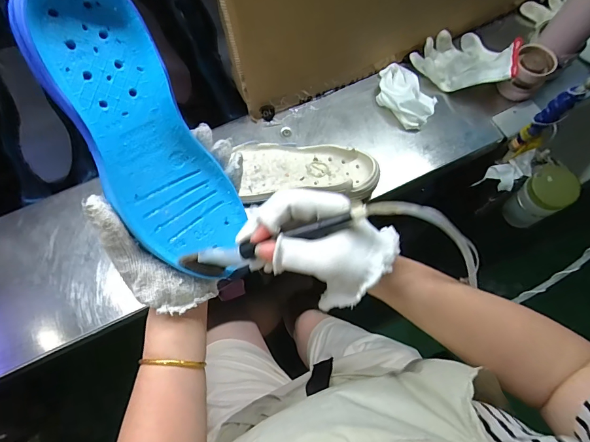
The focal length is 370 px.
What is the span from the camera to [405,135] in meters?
0.634

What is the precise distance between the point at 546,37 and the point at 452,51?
0.147m

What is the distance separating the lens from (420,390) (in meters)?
0.299

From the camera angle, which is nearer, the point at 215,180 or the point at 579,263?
the point at 215,180

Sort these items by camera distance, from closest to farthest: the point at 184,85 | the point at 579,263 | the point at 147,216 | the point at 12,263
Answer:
the point at 147,216
the point at 579,263
the point at 12,263
the point at 184,85

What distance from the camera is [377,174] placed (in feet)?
1.868

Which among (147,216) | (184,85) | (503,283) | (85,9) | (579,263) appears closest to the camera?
(85,9)

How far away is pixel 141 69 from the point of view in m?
0.283

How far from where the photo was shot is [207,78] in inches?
29.25

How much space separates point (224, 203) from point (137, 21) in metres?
0.158

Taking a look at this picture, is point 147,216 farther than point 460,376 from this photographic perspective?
Yes

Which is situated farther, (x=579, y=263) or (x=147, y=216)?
(x=579, y=263)

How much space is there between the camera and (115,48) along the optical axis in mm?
273

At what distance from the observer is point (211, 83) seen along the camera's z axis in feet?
2.408

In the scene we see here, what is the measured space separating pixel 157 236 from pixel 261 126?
38.2 cm

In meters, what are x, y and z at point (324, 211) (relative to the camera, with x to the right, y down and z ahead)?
(0.024, -0.008, 0.293)

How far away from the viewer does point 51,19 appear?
0.813ft

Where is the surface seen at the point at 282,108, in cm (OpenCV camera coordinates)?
(-2.1, -19.6, 64.0)

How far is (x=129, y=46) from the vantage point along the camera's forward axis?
0.909ft

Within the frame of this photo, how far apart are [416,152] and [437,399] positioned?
0.441 m

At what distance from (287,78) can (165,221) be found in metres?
0.385

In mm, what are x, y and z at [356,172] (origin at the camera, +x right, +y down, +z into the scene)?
(98, -77, 587)

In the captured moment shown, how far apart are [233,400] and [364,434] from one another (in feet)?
1.372
